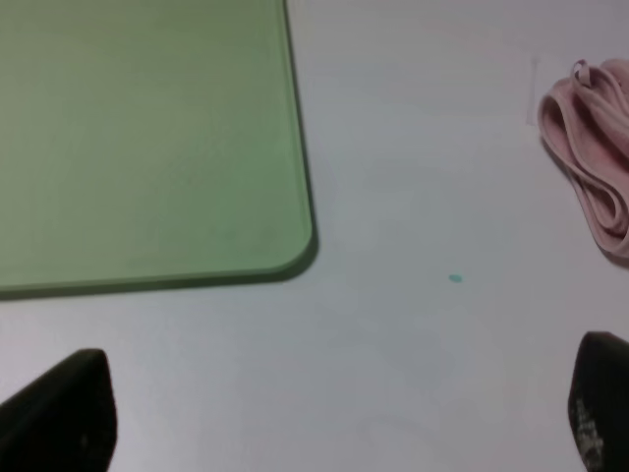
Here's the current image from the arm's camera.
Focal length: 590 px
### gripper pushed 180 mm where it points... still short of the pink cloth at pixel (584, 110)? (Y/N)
Y

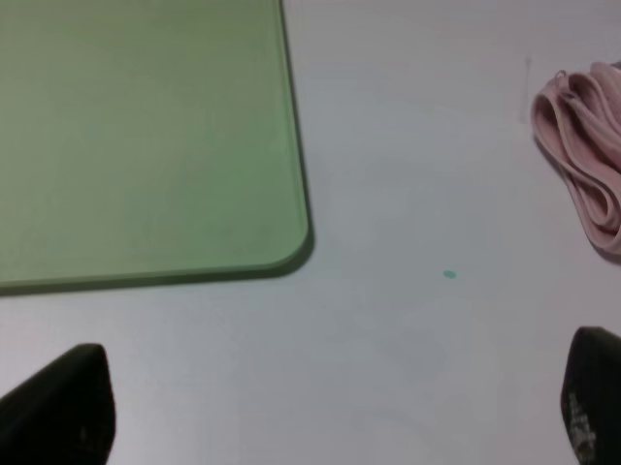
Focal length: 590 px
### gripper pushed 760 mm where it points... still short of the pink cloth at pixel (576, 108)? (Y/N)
N

